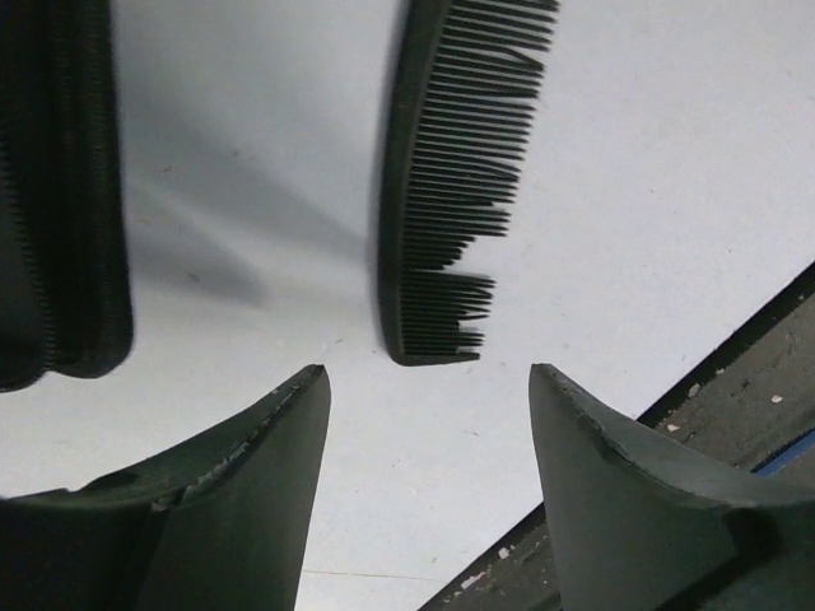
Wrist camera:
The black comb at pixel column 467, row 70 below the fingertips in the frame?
No.

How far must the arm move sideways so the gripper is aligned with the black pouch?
Approximately 91 mm to the left.

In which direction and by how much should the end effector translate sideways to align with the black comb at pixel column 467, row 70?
10 mm to the right, roughly.

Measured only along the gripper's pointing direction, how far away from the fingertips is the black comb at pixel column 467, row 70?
About 47 mm, forward only.

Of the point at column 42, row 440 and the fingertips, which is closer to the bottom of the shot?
The point at column 42, row 440 is closer to the bottom edge than the fingertips.

